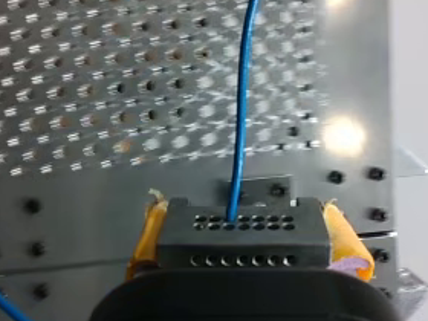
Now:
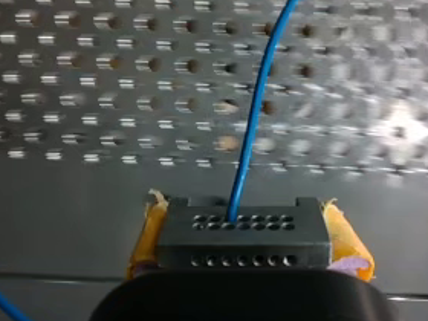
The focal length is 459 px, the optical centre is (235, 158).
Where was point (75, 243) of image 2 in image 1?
out of view
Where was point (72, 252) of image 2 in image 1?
out of view
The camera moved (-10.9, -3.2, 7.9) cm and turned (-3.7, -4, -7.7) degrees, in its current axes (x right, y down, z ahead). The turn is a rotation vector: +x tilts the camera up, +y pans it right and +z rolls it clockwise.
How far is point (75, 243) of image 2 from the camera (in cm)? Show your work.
Same point in image 1: out of view, so can't triangulate
Depth by eye ~ 25.3 cm
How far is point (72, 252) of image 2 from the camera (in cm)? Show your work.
Same point in image 1: out of view, so can't triangulate
Depth by eye ~ 25.4 cm
